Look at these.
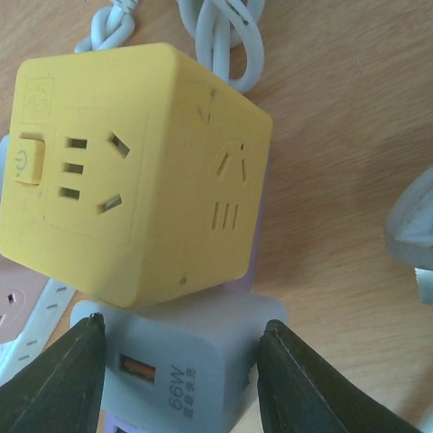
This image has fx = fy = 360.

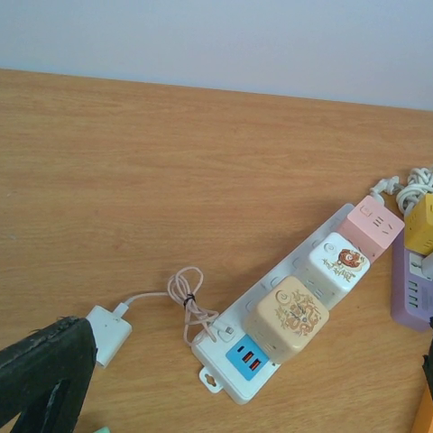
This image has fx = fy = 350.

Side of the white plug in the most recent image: left.
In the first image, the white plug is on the right.
